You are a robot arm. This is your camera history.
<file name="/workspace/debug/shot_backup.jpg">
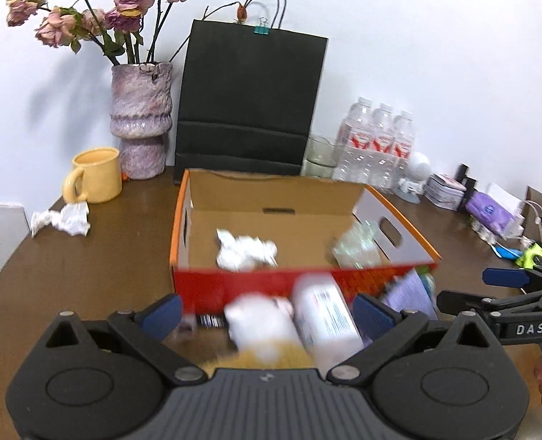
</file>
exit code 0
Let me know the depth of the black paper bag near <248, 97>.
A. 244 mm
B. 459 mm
B
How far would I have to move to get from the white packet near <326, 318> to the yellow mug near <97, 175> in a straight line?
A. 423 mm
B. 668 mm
A
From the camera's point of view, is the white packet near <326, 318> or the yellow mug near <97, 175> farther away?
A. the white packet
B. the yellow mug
B
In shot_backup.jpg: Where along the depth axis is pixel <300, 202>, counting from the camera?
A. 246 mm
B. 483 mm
B
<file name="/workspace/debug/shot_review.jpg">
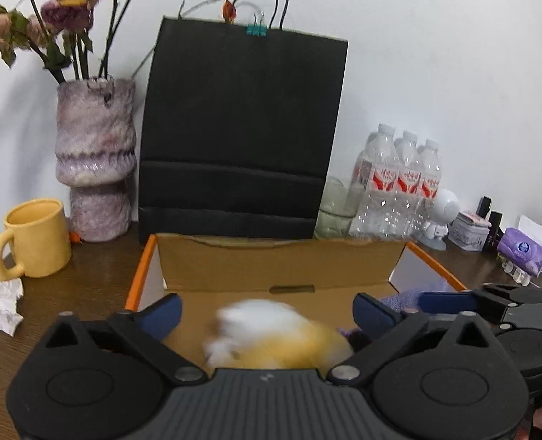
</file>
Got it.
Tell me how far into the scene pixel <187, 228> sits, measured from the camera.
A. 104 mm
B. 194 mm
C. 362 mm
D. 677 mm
C
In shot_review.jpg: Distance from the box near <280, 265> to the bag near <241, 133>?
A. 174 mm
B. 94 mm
A
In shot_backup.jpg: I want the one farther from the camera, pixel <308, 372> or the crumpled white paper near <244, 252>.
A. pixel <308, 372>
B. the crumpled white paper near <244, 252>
B
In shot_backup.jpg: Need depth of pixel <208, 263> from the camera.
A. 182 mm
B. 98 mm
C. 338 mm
C
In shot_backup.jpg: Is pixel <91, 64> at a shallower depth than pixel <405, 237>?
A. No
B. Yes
A
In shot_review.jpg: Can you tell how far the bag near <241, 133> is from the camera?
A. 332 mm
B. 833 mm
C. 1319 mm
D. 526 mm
A
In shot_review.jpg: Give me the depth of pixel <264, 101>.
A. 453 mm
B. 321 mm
B
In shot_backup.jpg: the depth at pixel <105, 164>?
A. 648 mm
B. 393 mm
B
